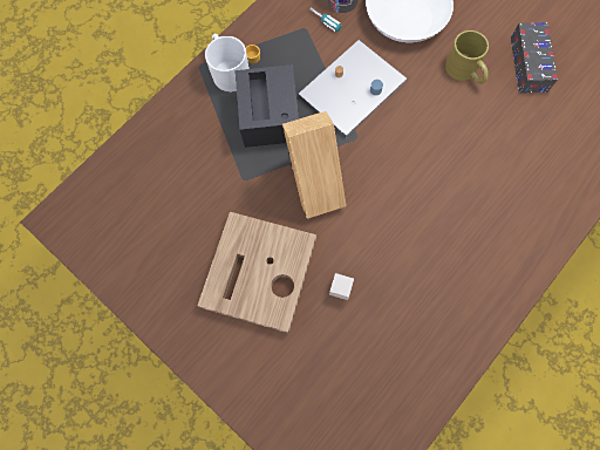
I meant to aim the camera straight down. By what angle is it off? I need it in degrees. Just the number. 17
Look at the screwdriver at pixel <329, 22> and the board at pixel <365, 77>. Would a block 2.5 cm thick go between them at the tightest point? yes
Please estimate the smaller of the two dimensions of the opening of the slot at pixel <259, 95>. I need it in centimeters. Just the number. 3.4
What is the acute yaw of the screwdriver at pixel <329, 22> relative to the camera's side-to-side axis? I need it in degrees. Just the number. 41
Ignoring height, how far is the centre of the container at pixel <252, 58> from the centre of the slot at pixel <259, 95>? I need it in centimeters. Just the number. 14.6
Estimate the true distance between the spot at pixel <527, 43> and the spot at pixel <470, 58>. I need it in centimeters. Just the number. 14.2
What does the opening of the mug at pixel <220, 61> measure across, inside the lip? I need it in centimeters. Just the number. 7.8
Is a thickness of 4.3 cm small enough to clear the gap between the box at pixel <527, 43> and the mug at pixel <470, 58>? yes
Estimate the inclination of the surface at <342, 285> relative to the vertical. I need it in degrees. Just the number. 90
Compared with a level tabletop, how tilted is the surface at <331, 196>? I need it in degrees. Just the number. 61
